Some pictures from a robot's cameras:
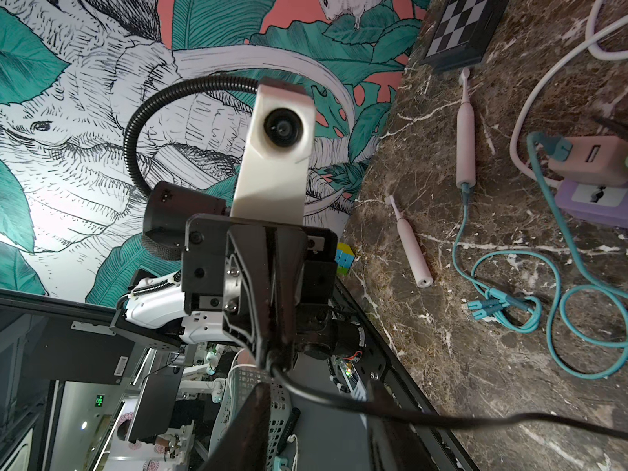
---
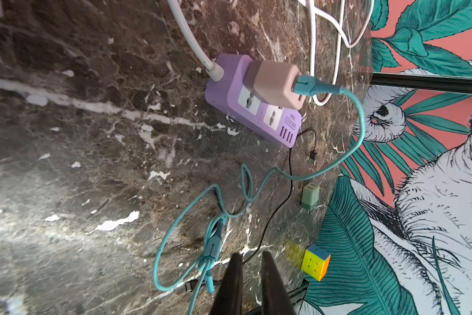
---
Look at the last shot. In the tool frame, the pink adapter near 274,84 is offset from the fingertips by 2.0 centimetres to the right, 4.9 centimetres up and 11.5 centimetres forward.
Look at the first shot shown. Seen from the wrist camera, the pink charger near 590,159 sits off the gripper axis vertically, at 5.1 centimetres up.
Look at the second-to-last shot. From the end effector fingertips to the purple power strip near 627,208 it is 28.2 centimetres.
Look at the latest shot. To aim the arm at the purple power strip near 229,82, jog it 1.8 centimetres to the left and 4.7 centimetres up.
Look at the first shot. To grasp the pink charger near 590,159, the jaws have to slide right.
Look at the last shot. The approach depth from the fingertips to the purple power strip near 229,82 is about 12.9 centimetres.
